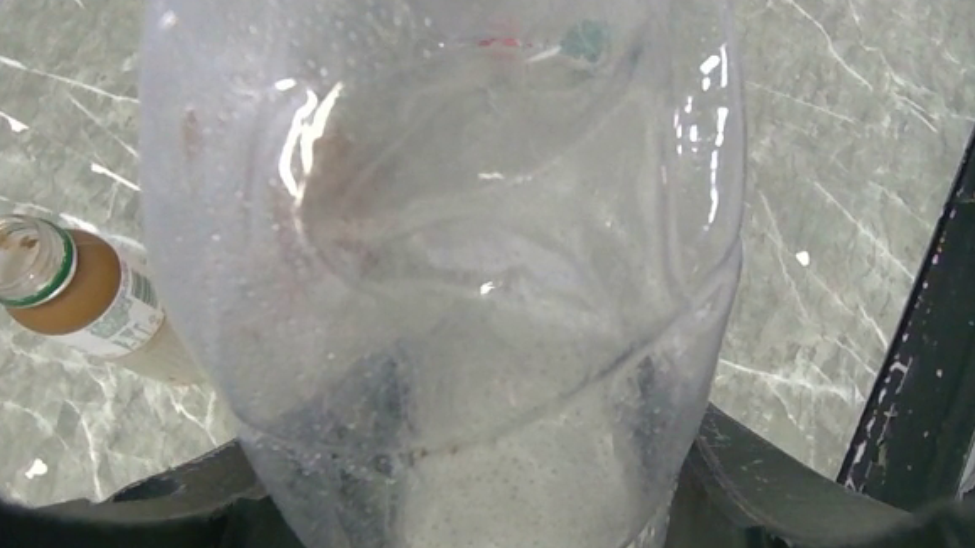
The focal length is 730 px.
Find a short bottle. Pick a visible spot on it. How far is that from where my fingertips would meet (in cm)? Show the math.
Where the fingertips would meet: pixel (528, 361), depth: about 14.9 cm
Short bottle: pixel (70, 289), depth: about 32.9 cm
Forward = object depth - fingertip depth = 32.9 - 14.9 = 18.0 cm
Right of the fingertips: about -21.6 cm
Down from the fingertips: about -1.1 cm
Straight-line distance = sqrt(forward^2 + right^2 + down^2) = sqrt(18.0^2 + (-21.6)^2 + (-1.1)^2) = 28.1 cm
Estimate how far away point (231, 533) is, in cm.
6.3
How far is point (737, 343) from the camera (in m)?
0.471
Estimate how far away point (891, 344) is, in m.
0.472
